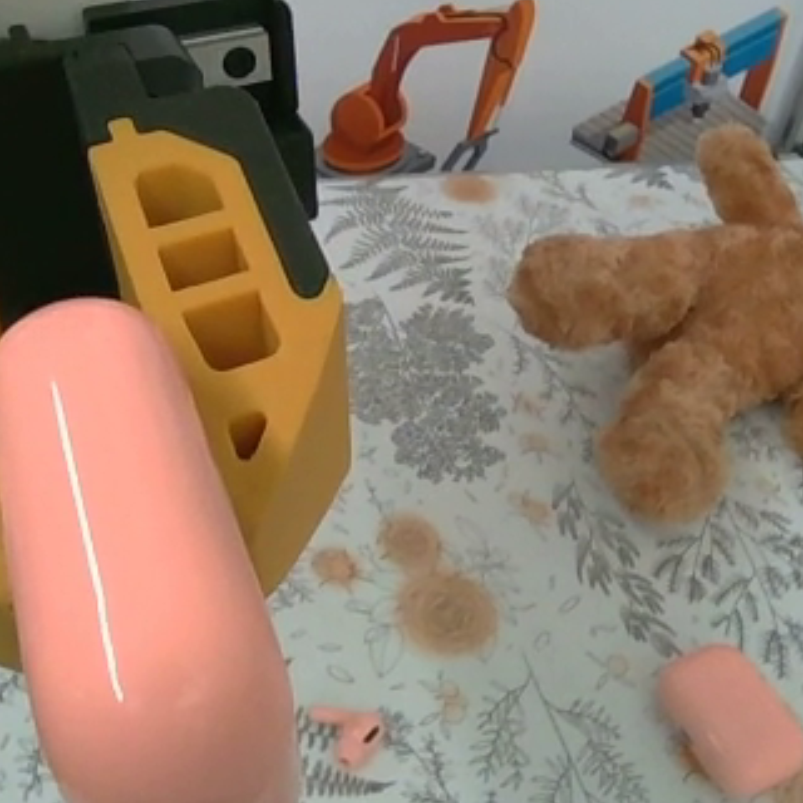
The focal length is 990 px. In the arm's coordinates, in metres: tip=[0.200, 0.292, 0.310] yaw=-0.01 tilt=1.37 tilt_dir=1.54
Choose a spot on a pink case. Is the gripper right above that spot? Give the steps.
Pink case: pixel (154, 666)
Where the gripper would land: below the image
Offset right in the image ~ -0.024 m
Offset up in the image ~ -0.006 m, ignoring height (the point only appears above the landing spot because of the viewpoint)
Image right, in the arm's axes = (cos(yaw), sin(yaw)) = (cos(-0.01), sin(-0.01)) = (1.000, -0.010)
Image up, in the arm's axes = (-sin(yaw), cos(yaw)) = (0.010, 1.000)
Move = offset right * image right + offset up * image up = -0.024 * (1.000, -0.010) + (-0.006) * (0.010, 1.000) = (-0.024, -0.006) m
Target = tip + move = (0.200, 0.292) + (-0.024, -0.006) = (0.176, 0.286) m
Length of the move = sqrt((-0.024)**2 + (-0.006)**2) = 0.025 m
Lined up (within 0.02 m)? 0.025 >= 0.02, so no
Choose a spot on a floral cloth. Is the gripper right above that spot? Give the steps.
Floral cloth: pixel (478, 595)
Where the gripper would land: below the image
Offset right in the image ~ 0.061 m
Offset up in the image ~ 0.231 m
Image right, in the arm's axes = (cos(yaw), sin(yaw)) = (cos(-0.01), sin(-0.01)) = (1.000, -0.010)
Image up, in the arm's axes = (-sin(yaw), cos(yaw)) = (0.010, 1.000)
Move = offset right * image right + offset up * image up = 0.061 * (1.000, -0.010) + 0.231 * (0.010, 1.000) = (0.063, 0.230) m
Target = tip + move = (0.200, 0.292) + (0.063, 0.230) = (0.263, 0.522) m
Length of the move = sqrt(0.063**2 + 0.230**2) = 0.238 m
Lined up (within 0.02 m)? 0.238 >= 0.02, so no
